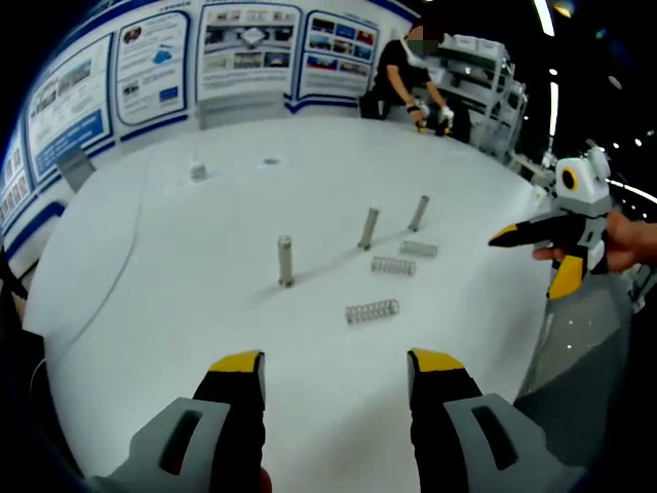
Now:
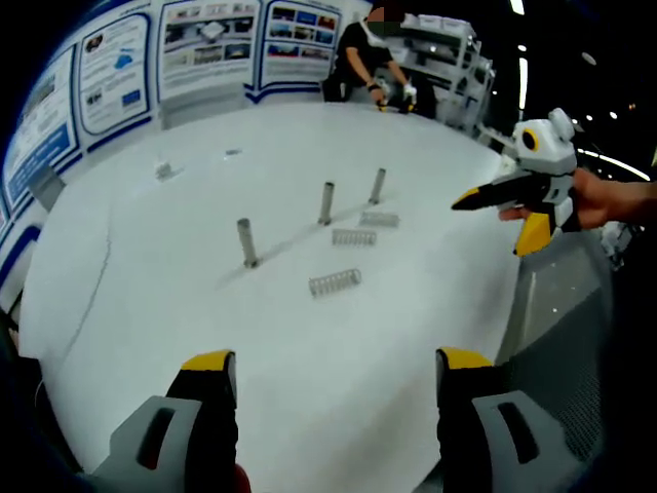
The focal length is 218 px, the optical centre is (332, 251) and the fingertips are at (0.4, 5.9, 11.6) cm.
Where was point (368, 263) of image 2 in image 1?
[405, 294]
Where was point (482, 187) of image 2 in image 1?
[520, 224]
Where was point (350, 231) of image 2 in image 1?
[390, 259]
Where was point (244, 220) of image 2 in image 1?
[286, 238]
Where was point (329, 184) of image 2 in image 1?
[373, 210]
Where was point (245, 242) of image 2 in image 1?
[283, 260]
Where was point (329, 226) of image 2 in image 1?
[368, 251]
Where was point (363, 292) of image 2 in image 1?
[399, 323]
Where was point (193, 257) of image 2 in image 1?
[225, 267]
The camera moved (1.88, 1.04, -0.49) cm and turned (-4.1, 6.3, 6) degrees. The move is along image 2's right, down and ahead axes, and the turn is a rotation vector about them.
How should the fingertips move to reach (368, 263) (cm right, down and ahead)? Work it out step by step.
Same point in image 1: (405, 294)
Lens distortion: too large to triangulate
Depth by eye: about 24.8 cm
Right of the camera = (x - centre x) * depth / focal length = (368 - 332) * 24.8 / 218 = 4.1 cm
Down from the camera = (y - centre y) * depth / focal length = (263 - 251) * 24.8 / 218 = 1.4 cm
From the fingertips = (right, down, depth) - fingertips = (4.1, 1.4, 24.8) - (0.4, 5.9, 11.6) = (3.7, -4.5, 13.2) cm
Between the fingers? no
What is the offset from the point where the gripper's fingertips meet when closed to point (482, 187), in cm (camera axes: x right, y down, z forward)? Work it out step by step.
Same point in image 1: (520, 224)
Lens distortion: too large to triangulate
Depth by eye: about 23.1 cm
Right of the camera: about 20.0 cm
Down from the camera: about -8.5 cm
From the fingertips = (right, down, depth) - fingertips = (20.0, -8.5, 23.1) - (0.4, 5.9, 11.6) = (19.6, -14.4, 11.5) cm
Between the fingers? no
